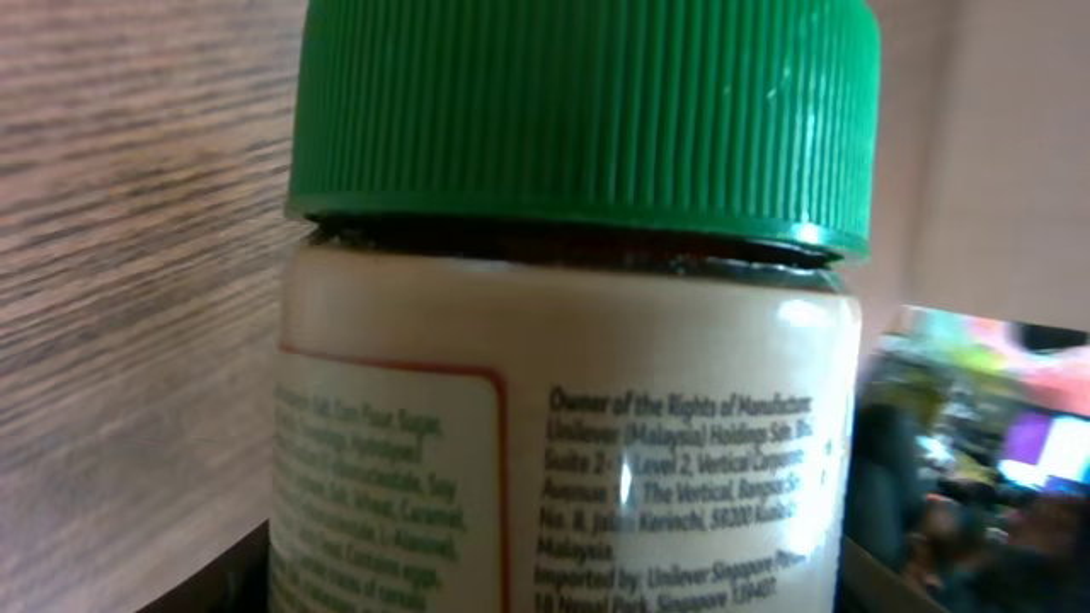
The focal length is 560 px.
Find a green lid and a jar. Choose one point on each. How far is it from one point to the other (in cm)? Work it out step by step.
Green lid: at (634, 113), depth ≈ 4.8 cm
Jar: at (581, 172), depth ≈ 4.8 cm
Gap across the image ≈ 0.7 cm
Depth gap = 4.8 - 4.8 = 0.0 cm
Straight-line distance = √(gap across the image² + depth gap²) = √(0.7² + 0.0²) = 0.7 cm
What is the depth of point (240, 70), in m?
0.107
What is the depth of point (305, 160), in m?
0.060
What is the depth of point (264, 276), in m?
0.120
